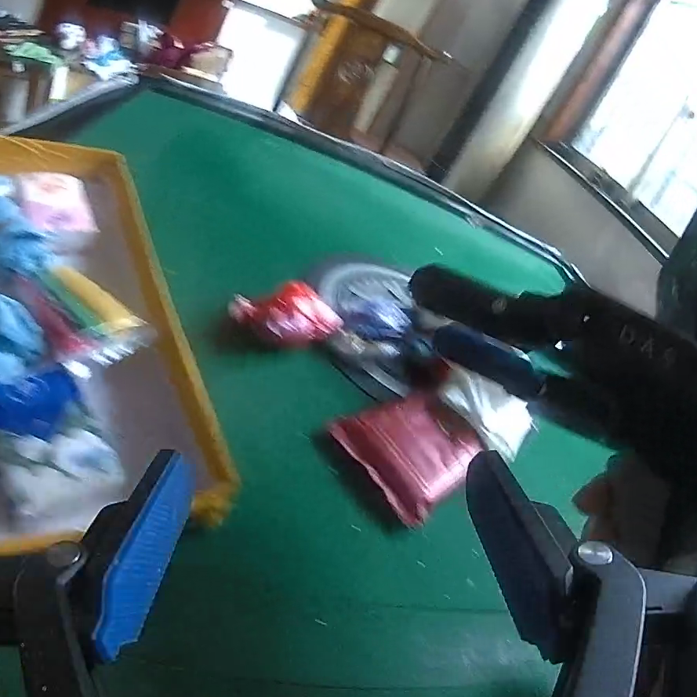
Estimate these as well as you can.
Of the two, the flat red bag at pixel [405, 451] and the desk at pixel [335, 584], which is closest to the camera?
desk

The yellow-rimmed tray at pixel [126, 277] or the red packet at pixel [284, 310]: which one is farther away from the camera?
red packet

